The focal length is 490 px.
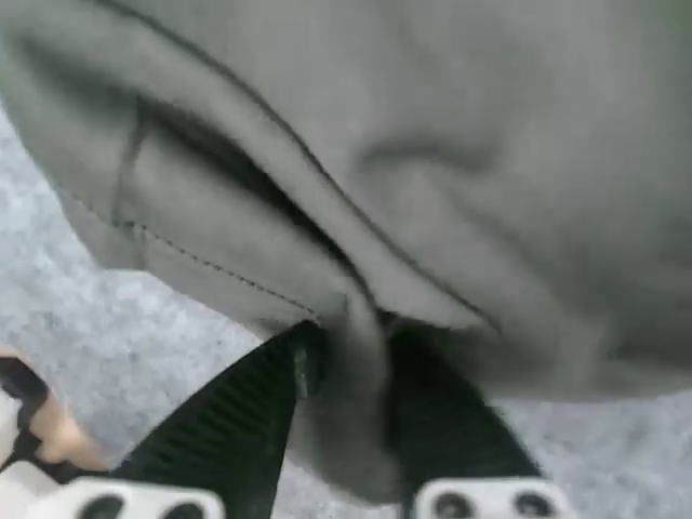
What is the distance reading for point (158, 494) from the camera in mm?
74

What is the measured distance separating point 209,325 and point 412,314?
0.174 ft

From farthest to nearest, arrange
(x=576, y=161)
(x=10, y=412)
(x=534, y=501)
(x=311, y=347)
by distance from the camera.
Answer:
(x=10, y=412) > (x=311, y=347) > (x=576, y=161) > (x=534, y=501)

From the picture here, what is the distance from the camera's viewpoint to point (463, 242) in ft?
0.353

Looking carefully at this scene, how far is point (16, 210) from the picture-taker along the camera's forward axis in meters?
0.117

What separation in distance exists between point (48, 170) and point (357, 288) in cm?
7.1

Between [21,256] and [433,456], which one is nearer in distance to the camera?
[433,456]

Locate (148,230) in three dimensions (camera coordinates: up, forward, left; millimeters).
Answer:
(7, 110, 47)

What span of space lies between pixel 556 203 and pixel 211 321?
87 mm

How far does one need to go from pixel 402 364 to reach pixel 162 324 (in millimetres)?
64

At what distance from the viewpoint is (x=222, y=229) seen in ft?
0.353

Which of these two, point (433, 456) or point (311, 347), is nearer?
point (433, 456)

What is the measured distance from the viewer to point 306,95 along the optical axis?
0.100 metres

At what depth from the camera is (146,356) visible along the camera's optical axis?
0.445 ft

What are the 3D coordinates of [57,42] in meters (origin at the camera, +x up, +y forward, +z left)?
(0.042, 0.093, 0.057)

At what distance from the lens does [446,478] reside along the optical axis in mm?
81

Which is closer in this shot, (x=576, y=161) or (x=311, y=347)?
(x=576, y=161)

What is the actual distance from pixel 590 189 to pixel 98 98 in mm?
101

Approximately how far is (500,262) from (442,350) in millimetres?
27

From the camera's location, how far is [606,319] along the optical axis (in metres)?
0.111

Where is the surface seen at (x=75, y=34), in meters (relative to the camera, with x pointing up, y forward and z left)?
(0.043, 0.092, 0.053)

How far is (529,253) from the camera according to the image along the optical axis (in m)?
0.108

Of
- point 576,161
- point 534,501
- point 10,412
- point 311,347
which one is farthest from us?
point 10,412
